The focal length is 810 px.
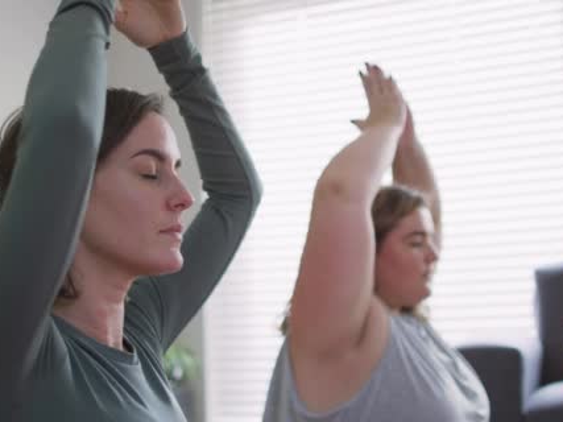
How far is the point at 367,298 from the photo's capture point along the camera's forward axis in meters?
1.05

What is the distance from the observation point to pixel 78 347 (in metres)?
0.75

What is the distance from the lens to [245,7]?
14.6ft

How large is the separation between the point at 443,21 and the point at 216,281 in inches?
128

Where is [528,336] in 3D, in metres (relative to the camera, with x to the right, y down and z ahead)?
(0.96, 0.49, 3.11)

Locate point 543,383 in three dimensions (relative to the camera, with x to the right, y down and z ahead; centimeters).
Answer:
(103, 68, 314)

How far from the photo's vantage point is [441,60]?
399cm

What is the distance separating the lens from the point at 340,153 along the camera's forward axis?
1.07 m

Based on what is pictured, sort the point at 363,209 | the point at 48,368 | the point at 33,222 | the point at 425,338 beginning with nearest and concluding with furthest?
1. the point at 33,222
2. the point at 48,368
3. the point at 363,209
4. the point at 425,338

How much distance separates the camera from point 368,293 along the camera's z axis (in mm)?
1052

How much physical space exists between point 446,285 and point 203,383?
55.9 inches

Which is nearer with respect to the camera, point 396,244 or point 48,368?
point 48,368

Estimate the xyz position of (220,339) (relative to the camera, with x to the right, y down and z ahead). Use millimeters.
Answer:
(-326, 693, 4376)

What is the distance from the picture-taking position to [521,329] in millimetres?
3662

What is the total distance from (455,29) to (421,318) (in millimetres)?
2961

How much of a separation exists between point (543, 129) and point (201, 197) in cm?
182

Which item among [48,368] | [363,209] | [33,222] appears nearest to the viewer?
[33,222]

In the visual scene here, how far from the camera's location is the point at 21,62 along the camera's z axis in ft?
14.0

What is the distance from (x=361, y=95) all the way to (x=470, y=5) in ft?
2.28

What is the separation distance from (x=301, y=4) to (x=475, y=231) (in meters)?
1.53

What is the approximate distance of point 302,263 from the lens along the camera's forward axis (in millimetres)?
1026

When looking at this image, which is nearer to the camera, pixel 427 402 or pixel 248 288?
pixel 427 402

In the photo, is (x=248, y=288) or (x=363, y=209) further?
(x=248, y=288)
